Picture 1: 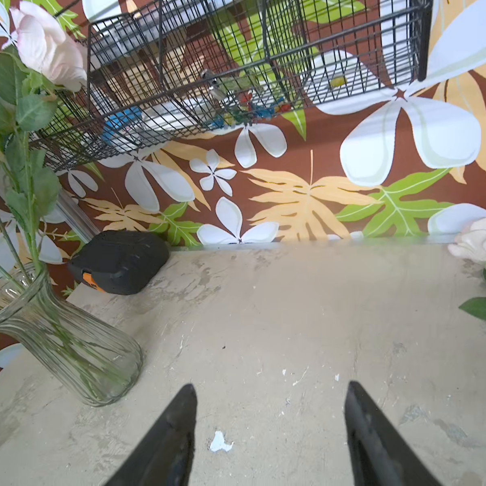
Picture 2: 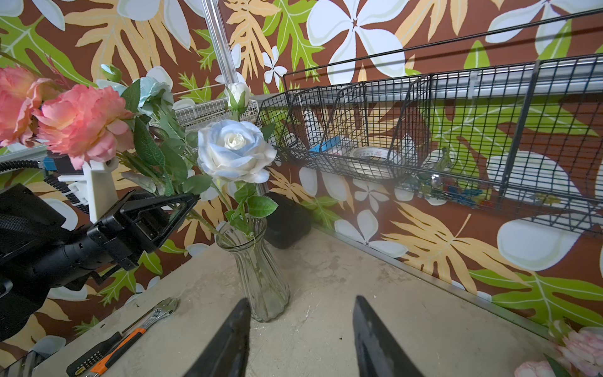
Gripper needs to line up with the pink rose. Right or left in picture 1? Left.
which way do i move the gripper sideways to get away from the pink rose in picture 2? Right.
